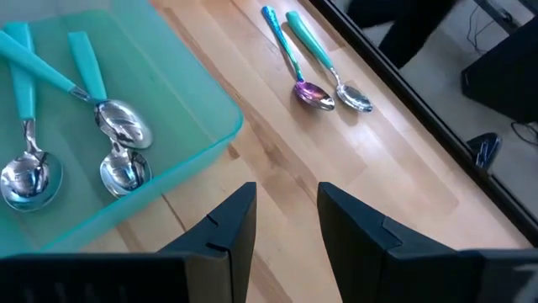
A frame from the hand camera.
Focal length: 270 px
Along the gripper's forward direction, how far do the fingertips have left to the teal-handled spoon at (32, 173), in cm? Around 9.0 cm to go.
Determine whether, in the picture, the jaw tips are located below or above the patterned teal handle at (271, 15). The jaw tips appear below the patterned teal handle at (271, 15) in the picture.
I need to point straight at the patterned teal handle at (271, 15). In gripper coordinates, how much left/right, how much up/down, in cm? Move 0.5 cm left and 10.3 cm up.
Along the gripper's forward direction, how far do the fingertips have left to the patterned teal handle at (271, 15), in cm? Around 35.3 cm to go.
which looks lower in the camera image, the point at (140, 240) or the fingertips The point at (140, 240) is lower in the camera image.
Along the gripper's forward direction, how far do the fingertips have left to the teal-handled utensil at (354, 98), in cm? Around 27.3 cm to go.
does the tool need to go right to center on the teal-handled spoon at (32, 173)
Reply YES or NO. NO
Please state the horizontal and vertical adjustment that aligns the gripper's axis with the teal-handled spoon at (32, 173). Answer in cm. Shift 18.9 cm left and 3.2 cm down.
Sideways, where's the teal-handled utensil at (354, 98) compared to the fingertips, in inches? Around 4.1 in right.
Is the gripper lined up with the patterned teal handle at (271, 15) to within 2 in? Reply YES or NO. NO
